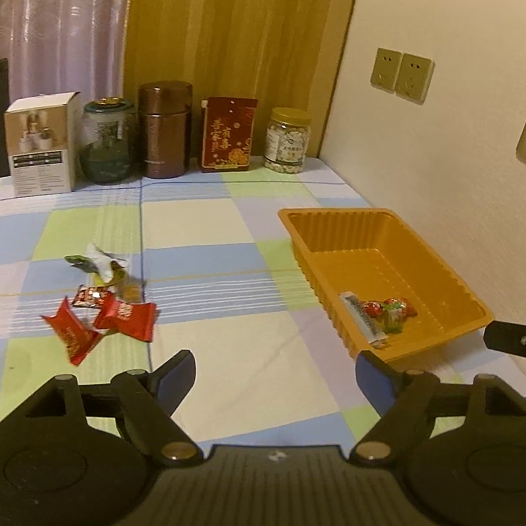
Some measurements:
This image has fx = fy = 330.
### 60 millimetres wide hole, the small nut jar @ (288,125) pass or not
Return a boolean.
false

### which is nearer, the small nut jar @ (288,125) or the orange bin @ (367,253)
the orange bin

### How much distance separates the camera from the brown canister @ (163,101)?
54.6 centimetres

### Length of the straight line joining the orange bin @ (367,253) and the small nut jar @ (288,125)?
34.3 centimetres

